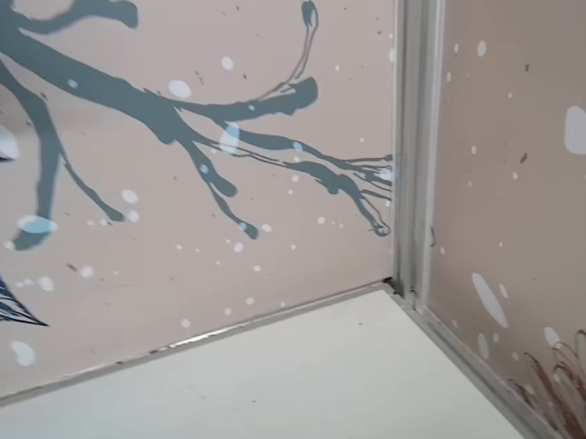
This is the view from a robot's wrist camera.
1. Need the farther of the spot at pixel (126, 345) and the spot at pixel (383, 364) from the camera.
the spot at pixel (126, 345)
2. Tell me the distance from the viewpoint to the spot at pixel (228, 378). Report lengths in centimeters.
46.7 cm
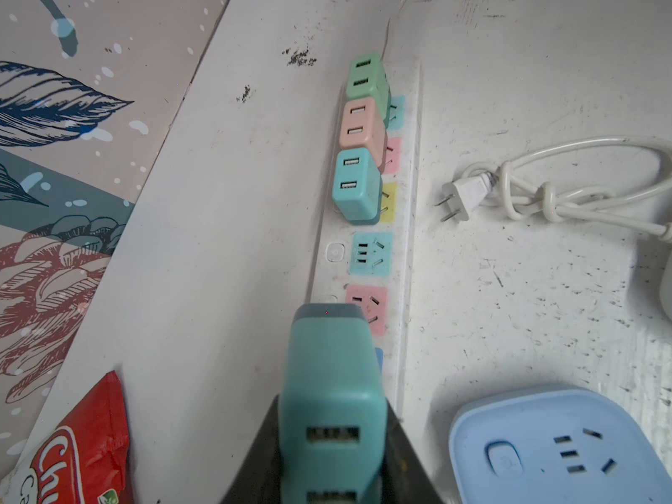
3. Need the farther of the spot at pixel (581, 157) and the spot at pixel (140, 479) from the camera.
the spot at pixel (140, 479)
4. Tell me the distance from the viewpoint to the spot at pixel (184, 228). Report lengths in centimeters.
37.5 cm
